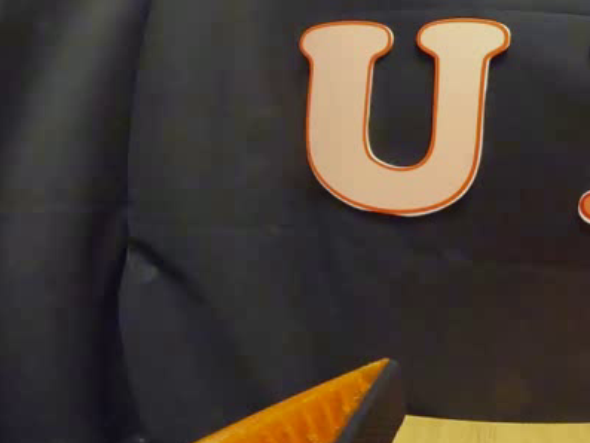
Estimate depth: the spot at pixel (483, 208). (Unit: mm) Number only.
621
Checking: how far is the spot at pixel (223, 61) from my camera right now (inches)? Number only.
29.4
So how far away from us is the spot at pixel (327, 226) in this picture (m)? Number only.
0.738
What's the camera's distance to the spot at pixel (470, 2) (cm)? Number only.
56.8
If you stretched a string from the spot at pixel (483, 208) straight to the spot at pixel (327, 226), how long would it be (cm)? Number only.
24.2
